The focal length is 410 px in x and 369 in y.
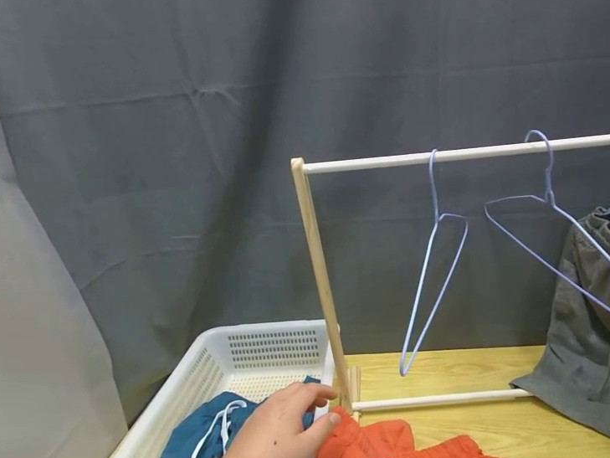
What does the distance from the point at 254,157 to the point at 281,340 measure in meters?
0.379

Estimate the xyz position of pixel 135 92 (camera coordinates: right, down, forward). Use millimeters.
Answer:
(-244, -220, 667)

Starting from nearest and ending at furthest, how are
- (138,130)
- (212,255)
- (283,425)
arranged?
(283,425), (138,130), (212,255)

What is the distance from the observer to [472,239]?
69.0 centimetres

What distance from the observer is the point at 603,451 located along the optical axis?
48.3 centimetres

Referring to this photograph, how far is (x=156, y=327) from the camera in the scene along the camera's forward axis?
31.14 inches

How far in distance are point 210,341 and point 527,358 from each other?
596 millimetres

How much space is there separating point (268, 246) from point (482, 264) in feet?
1.279

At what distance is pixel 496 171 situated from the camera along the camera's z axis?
648 millimetres

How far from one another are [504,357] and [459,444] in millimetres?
250

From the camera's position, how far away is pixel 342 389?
24.01 inches

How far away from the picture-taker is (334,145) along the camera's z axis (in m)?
0.677

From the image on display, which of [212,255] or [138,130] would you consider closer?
[138,130]

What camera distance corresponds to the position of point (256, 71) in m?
0.655

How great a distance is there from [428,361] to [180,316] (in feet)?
1.571

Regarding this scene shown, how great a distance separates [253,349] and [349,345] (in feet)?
0.624

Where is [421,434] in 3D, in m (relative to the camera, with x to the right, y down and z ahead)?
(0.176, 0.347, 0.582)

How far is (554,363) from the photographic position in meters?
0.638

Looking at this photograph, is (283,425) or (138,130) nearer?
(283,425)

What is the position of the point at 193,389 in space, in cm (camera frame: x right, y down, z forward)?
(-18.4, 30.2, 71.0)

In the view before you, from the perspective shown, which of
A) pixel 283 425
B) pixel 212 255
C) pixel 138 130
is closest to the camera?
pixel 283 425

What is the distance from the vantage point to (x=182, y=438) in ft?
1.980

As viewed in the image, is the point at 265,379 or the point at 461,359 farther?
the point at 265,379
